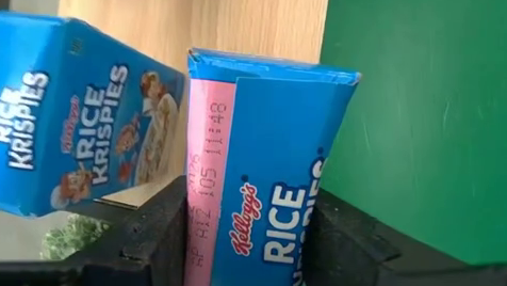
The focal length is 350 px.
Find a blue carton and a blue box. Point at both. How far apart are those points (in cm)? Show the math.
Blue carton: pixel (71, 100), depth ≈ 12.9 cm
Blue box: pixel (267, 104), depth ≈ 7.3 cm
Gap in the image plane ≈ 6.4 cm
Depth gap = 12.9 − 7.3 = 5.6 cm
Distance = √(gap in the image plane² + depth gap²) = √(6.4² + 5.6²) = 8.5 cm
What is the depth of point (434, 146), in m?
0.32
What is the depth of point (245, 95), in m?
0.07
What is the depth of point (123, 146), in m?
0.17
